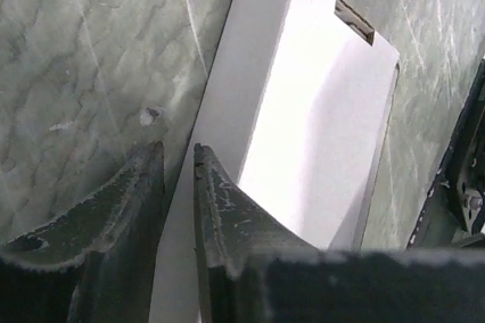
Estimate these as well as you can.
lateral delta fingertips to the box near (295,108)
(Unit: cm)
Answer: Right: 3.9 centimeters.
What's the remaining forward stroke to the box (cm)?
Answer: 1.8 centimeters.
